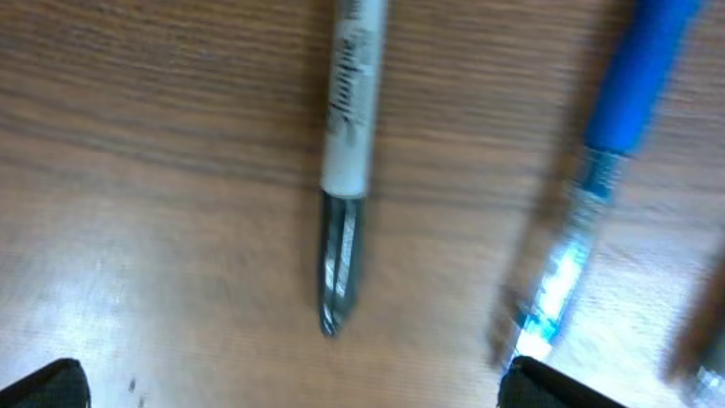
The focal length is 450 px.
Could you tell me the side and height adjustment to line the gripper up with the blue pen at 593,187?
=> Right: 3.2 in, up: 1.1 in.
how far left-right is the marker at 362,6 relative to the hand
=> Right: 0.6 in.
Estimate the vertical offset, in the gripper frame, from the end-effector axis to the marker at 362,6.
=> Up: 2.9 in.
